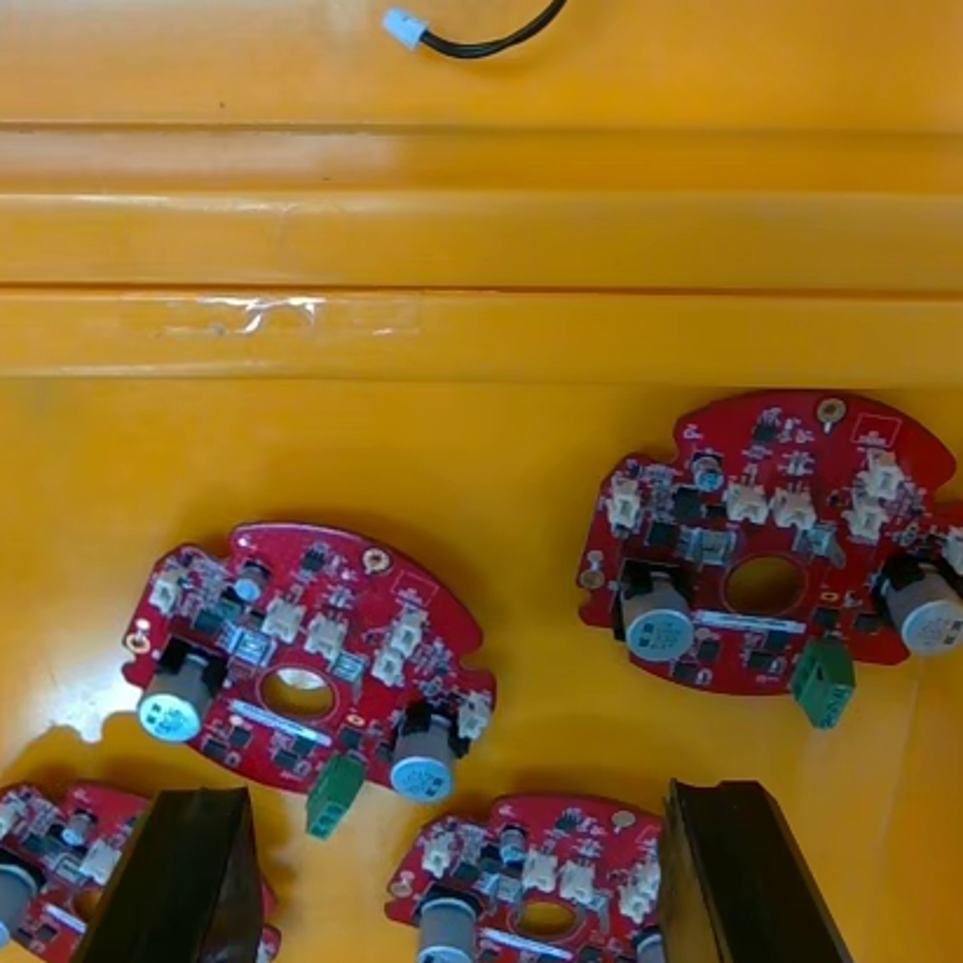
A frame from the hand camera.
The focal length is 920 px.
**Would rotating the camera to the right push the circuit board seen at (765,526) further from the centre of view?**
no

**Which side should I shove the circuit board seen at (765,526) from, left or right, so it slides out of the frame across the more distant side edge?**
right

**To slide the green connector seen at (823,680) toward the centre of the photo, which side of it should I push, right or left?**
right

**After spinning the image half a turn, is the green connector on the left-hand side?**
yes

